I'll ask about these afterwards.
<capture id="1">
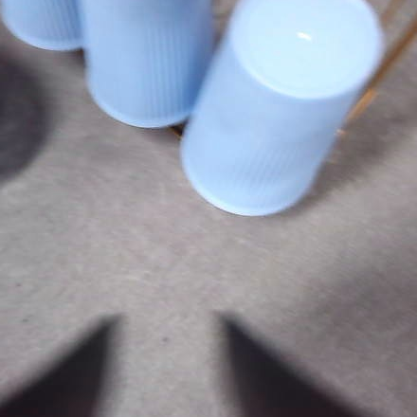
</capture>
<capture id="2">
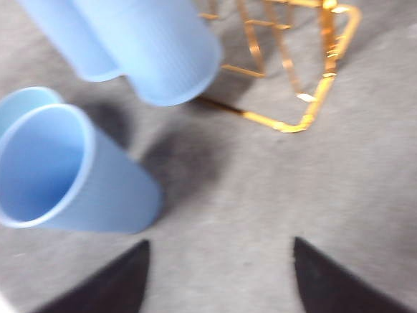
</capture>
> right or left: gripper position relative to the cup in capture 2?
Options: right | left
right
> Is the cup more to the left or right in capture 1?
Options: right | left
right
